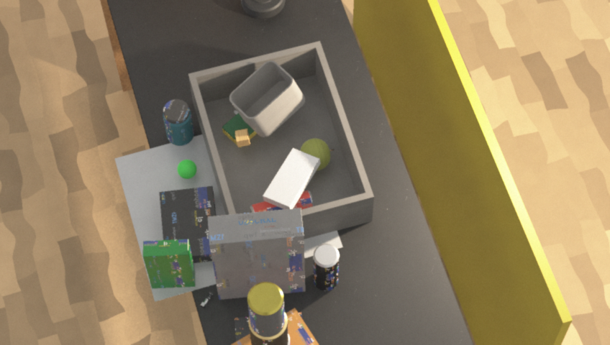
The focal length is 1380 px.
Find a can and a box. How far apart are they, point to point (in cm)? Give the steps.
Can: at (266, 309), depth ~ 249.9 cm
Box: at (169, 263), depth ~ 279.4 cm
Difference across the image ~ 21.5 cm
Depth difference = 279.4 - 249.9 = 29.5 cm
Total distance = sqrt(difference across the image**2 + depth difference**2) = sqrt(21.5**2 + 29.5**2) = 36.5 cm
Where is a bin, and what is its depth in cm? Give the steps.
Pixel: (267, 98)
Edges: (249, 77), (286, 119)
Size in the image = sqrt((286 - 249)**2 + (119 - 77)**2) = 56 px
True size ~ 12.3 cm
Depth = focal length * true size / size in the image = 1380 * 12.3 / 56 = 303.1 cm
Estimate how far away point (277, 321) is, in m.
2.545
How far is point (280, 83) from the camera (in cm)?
306.7
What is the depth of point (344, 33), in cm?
319.7
